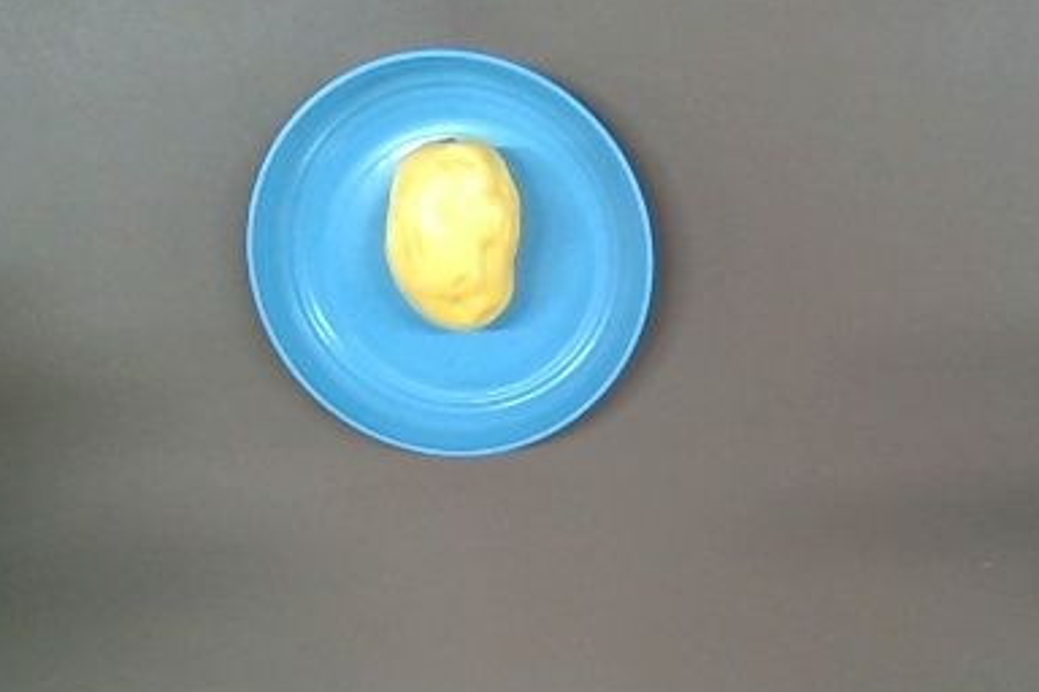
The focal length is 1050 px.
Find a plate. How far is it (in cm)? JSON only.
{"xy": [412, 382], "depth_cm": 54.5}
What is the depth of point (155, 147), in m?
0.522
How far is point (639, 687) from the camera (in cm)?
59.8
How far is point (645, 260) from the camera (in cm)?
51.9
